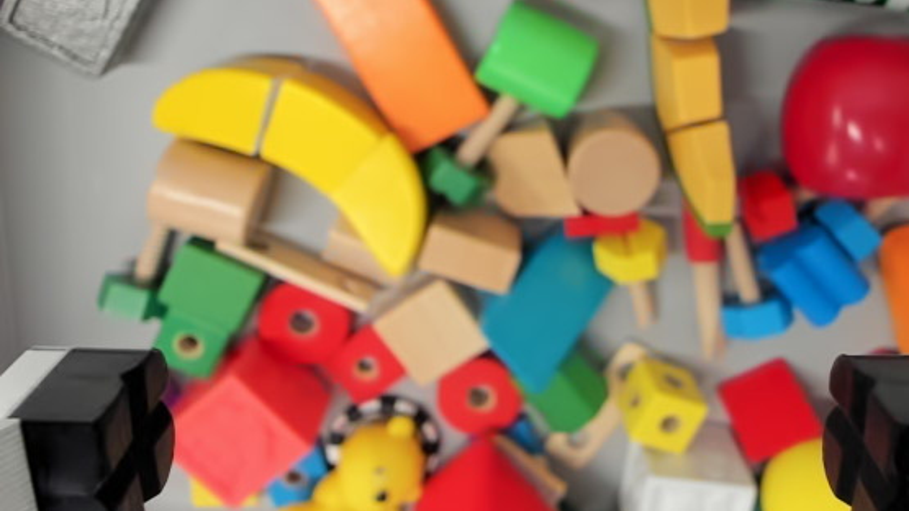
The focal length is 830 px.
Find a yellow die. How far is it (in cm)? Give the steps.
Position in the image: (664, 408)
Opposite edges: (621, 386), (700, 425)
Size in pixels = √((700 - 621)² + (425 - 386)²) = 88 px
True size ≈ 4.5 cm
Depth = focal length · true size / size in pixels = 830 · 4.5 / 88 = 42.4 cm
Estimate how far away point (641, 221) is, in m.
0.426
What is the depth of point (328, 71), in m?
0.406
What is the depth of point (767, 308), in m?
0.419
